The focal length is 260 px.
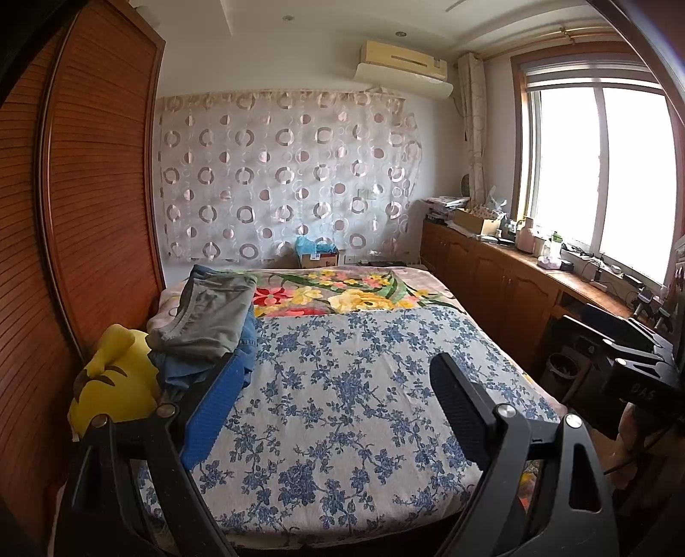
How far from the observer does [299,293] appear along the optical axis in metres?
1.241

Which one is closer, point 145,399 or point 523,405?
point 523,405

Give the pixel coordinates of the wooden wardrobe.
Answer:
[99,214]

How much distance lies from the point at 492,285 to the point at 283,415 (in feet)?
5.644

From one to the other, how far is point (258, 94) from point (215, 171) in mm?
719

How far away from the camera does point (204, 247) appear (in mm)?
2033

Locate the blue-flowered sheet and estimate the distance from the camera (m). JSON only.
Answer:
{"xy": [351, 385], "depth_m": 0.422}

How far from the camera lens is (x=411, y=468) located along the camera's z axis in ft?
0.901

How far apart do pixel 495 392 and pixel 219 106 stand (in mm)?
2364

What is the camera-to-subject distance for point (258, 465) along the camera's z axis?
0.885ft

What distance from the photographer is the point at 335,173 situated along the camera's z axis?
6.654ft

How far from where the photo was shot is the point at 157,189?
174.0 centimetres

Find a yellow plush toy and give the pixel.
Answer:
[115, 381]

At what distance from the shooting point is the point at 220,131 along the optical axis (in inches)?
66.22

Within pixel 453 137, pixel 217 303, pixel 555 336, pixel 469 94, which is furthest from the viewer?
pixel 453 137

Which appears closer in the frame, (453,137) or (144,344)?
(144,344)

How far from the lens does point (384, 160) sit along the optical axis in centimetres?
204.3

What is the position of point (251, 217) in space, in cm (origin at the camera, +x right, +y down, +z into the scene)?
(-67.6, -58.1, 202.1)

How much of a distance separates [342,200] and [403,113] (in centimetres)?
99.3

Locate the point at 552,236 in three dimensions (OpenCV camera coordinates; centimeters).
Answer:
(149.8, -35.9, 134.5)

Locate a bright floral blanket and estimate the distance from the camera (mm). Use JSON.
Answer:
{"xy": [342, 295], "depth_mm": 1288}
